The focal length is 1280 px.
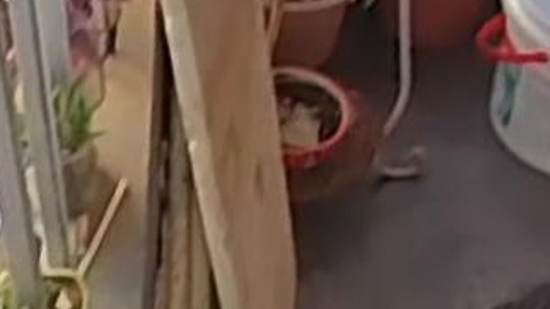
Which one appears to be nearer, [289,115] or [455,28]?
[289,115]

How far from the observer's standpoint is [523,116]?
176.3 centimetres

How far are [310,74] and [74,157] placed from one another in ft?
2.119

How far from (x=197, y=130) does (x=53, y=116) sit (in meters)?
0.156

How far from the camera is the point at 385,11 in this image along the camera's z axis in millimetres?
1803

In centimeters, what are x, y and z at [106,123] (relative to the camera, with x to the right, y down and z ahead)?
(-18.7, -3.4, 141.9)

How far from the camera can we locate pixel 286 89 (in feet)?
5.512

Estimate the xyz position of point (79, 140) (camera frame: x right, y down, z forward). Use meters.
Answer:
(-0.172, -0.012, 1.122)

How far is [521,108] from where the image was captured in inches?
69.17

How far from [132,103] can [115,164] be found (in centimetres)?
7.0

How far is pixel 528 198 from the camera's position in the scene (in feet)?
5.898

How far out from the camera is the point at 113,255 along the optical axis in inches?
52.57

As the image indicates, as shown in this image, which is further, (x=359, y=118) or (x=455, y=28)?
(x=455, y=28)

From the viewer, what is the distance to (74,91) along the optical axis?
111.7cm

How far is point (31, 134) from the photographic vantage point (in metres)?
1.038

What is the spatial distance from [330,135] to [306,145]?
0.035 metres

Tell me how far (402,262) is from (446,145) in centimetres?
19.5

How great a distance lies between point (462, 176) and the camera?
177.6 cm

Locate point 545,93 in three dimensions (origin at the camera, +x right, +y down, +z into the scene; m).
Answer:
(0.353, -0.081, 1.695)

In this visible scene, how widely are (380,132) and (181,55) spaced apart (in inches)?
33.62
